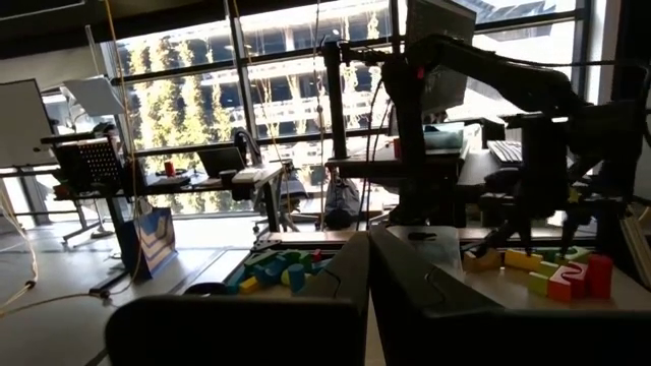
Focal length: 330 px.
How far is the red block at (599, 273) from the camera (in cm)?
52.6
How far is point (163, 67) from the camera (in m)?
3.41
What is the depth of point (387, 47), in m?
3.10
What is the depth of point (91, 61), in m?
3.42
